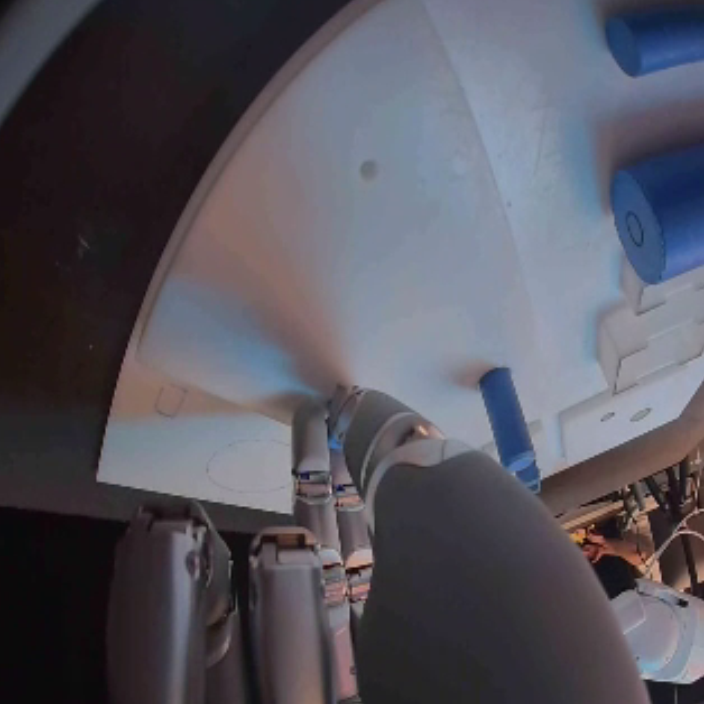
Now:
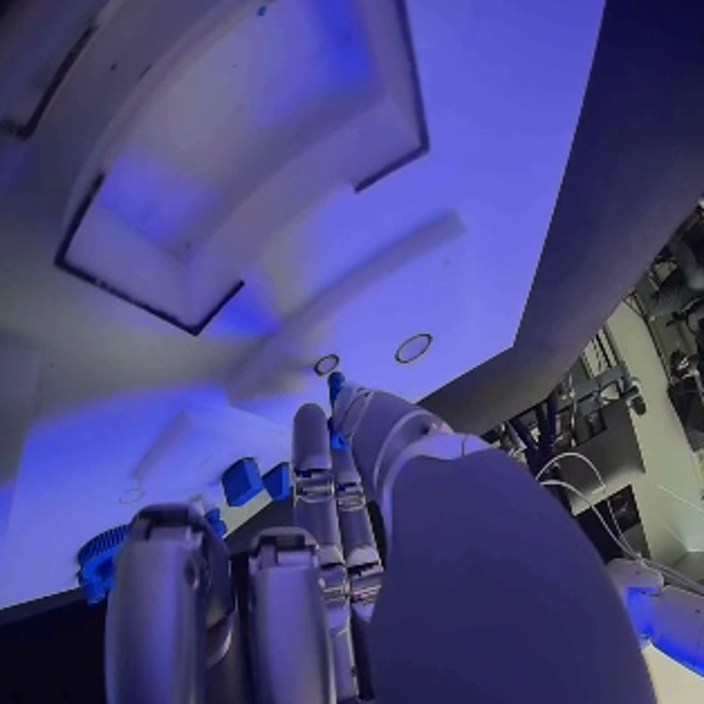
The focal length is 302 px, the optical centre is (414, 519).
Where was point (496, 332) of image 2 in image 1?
[673, 409]
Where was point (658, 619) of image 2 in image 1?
out of view
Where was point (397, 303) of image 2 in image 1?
[647, 393]
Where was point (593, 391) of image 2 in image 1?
out of view
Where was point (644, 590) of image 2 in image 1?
out of view
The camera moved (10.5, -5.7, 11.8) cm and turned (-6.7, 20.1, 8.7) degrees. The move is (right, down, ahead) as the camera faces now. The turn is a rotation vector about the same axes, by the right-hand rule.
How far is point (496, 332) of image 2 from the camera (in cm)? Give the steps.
Match in image 1: (673, 409)
Lens distortion: too large to triangulate
Depth ≈ 20.1 cm
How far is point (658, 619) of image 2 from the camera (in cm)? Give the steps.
Match in image 1: out of view, so can't triangulate
Depth ≈ 36.9 cm
